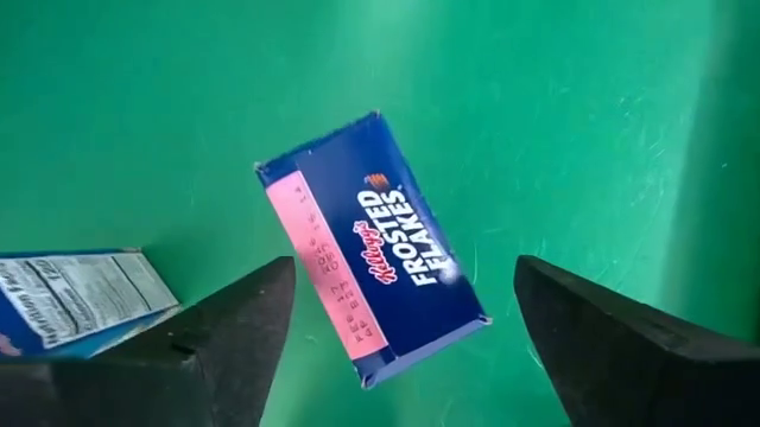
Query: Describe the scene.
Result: A small dark blue Kellogg's Frosted Flakes box with a pink strip sits on a scuffed green surface. Two dark gripper fingers reach in from the bottom, one on each side. Another box with a white printed label is partly visible at the left edge.
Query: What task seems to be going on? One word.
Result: Grasping
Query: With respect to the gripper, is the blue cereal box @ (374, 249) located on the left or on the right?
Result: Confirmed: left.
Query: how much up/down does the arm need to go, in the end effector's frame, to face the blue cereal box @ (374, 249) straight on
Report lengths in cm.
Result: Nudge it 1.4 centimetres up.
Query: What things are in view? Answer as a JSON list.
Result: ["Frosted Flakes box", "partly visible box with a printed label", "green surface", "two dark gripper fingers"]
